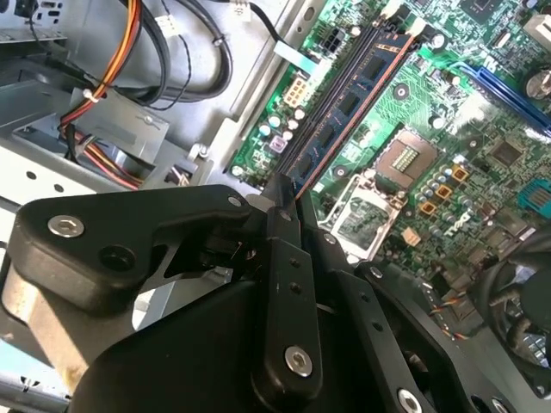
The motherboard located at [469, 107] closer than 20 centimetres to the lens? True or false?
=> false
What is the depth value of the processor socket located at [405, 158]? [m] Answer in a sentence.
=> From the lens, the processor socket located at [405, 158] is about 0.276 metres away.
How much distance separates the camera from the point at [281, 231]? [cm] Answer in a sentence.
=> In this image, the depth of the point at [281, 231] is roughly 10.8 centimetres.
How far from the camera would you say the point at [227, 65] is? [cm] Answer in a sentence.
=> Relative to the camera, the point at [227, 65] sits at a depth of 25.0 centimetres.
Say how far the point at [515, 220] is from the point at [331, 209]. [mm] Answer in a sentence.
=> Measured point to point, the point at [515, 220] and the point at [331, 209] are 162 millimetres apart.
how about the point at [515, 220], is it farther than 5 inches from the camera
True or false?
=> true
